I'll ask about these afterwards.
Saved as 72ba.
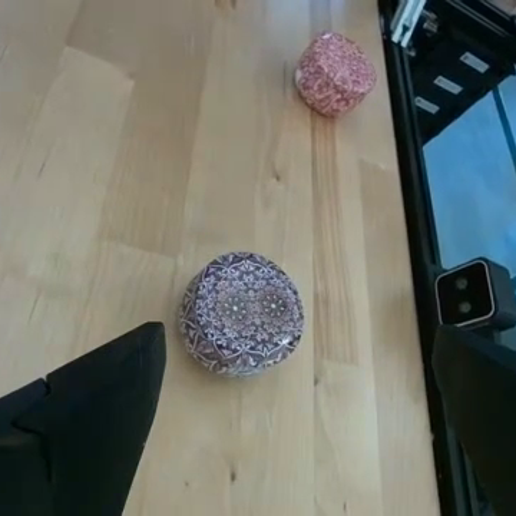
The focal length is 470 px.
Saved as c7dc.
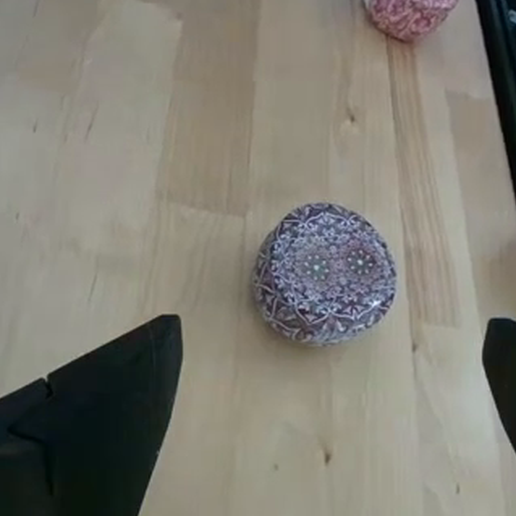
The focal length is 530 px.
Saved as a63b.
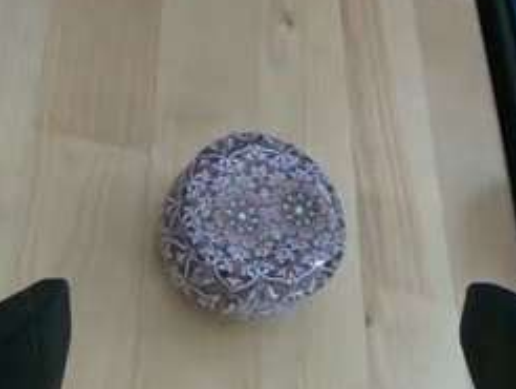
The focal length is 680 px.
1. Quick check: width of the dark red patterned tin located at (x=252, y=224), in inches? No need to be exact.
about 3 in
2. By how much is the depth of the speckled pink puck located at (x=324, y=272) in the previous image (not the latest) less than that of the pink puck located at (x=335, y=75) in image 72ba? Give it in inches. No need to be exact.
5 in
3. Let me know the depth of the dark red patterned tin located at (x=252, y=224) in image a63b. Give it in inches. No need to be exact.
about 9 in
